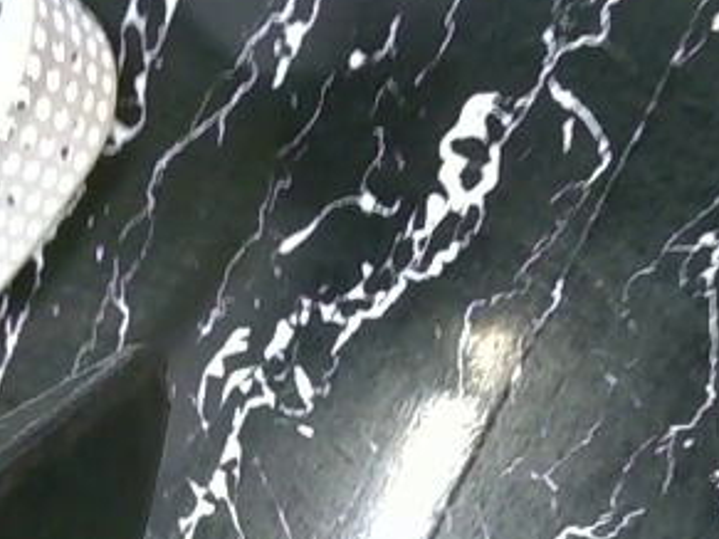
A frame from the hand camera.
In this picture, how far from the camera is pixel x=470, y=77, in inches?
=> about 13.9 inches
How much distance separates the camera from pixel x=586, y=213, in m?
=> about 0.325 metres
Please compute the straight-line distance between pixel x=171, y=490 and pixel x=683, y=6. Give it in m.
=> about 0.256 metres
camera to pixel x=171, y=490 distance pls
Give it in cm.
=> about 37.1 centimetres
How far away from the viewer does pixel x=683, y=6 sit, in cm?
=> about 32.4 centimetres
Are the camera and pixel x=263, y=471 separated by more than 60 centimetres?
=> no
